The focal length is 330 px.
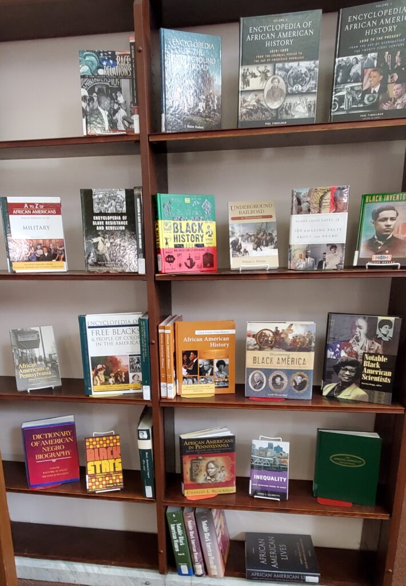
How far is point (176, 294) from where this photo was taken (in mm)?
1497

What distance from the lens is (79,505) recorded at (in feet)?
5.74

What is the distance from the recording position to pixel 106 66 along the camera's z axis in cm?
115

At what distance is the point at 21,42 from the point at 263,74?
106 centimetres

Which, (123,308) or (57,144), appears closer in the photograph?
(57,144)

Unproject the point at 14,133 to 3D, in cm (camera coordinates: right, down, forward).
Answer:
(-83, -70, 147)

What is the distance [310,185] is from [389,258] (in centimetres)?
44

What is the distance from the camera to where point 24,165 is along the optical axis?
149 centimetres

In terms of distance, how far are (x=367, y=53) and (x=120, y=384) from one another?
1445 millimetres

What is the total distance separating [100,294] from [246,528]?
4.46 feet

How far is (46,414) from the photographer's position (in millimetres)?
1665

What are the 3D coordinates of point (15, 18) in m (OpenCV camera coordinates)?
(-0.70, -1.02, 1.24)

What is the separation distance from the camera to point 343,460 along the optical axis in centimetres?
135

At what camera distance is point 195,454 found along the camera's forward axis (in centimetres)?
137

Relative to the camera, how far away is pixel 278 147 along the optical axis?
53.1 inches

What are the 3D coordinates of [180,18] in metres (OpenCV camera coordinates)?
(-0.08, -1.04, 1.27)

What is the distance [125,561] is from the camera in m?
1.52

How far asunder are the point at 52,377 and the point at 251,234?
3.39 feet

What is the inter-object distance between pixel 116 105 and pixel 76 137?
180mm

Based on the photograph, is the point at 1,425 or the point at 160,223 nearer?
the point at 160,223

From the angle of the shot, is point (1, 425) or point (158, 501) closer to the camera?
point (158, 501)
